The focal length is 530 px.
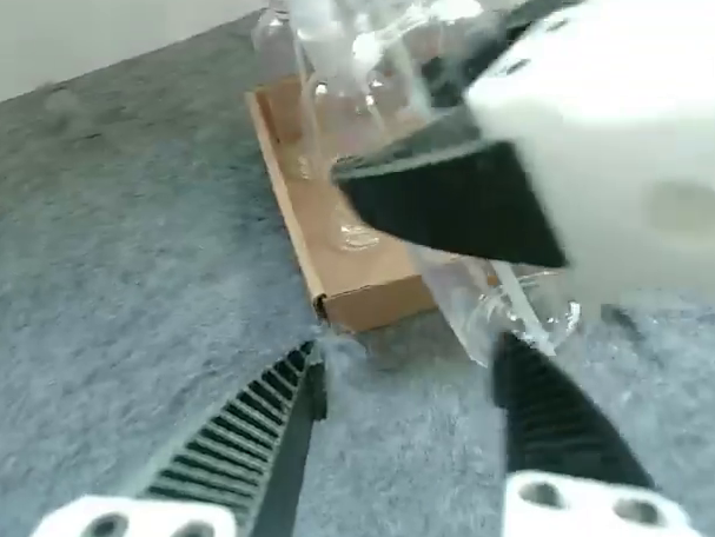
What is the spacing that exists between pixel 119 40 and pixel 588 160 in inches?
16.39

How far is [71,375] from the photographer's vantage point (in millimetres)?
257

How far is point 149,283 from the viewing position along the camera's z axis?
0.28 metres

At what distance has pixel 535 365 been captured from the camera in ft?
0.38

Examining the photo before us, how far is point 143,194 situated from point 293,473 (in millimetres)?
260

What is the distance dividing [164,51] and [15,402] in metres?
0.27

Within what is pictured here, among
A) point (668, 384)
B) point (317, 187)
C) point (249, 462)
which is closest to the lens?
point (249, 462)

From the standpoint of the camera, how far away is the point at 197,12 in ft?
1.31

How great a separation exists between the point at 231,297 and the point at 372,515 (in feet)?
0.41

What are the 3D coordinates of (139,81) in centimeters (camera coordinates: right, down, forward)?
(-15.7, -13.4, 38.3)

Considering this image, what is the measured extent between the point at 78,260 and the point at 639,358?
288 mm

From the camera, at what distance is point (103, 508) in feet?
0.24

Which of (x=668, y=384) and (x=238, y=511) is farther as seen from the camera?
(x=668, y=384)

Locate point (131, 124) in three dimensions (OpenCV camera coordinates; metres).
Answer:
(-0.152, -0.097, 0.358)

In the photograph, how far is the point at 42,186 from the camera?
1.091 feet

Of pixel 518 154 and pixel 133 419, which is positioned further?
pixel 133 419

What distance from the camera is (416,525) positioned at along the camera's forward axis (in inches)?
8.13

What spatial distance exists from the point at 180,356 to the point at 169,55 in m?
0.25

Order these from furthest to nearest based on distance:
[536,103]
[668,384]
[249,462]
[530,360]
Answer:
[668,384] → [530,360] → [249,462] → [536,103]

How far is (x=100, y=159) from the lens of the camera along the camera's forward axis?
0.34 m

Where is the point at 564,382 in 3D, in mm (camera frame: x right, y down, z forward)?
(42, 23, 108)

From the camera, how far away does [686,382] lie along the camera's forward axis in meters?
0.23

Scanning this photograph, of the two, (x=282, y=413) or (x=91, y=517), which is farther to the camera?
(x=282, y=413)
